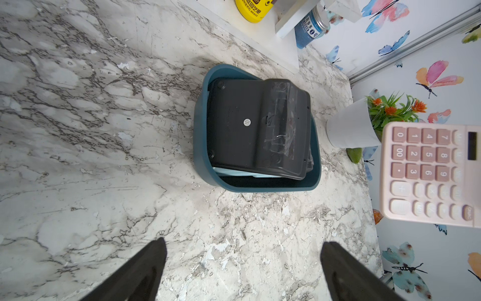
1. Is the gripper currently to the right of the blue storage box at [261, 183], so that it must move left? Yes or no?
no
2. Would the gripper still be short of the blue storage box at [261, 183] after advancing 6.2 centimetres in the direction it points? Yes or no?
yes
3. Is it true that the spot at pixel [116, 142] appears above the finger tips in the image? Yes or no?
yes
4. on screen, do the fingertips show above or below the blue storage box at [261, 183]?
below
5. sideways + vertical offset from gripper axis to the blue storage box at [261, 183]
2.7 centimetres to the right, 6.0 centimetres down
